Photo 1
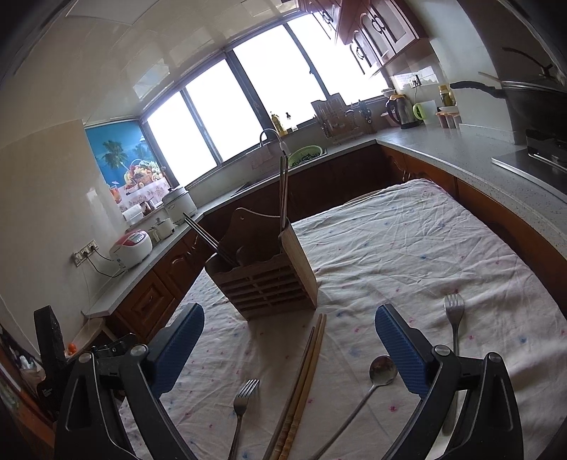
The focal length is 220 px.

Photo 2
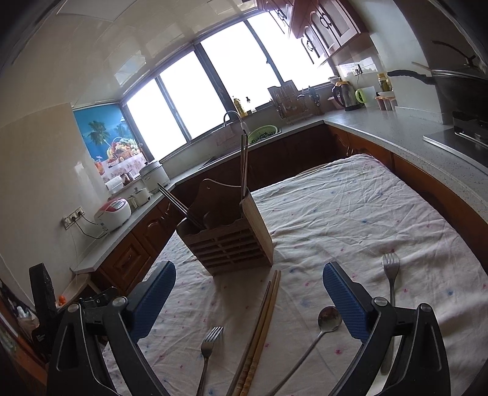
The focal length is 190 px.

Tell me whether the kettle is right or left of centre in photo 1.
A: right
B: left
A: right
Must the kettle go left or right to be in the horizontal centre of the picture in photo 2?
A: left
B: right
A: left
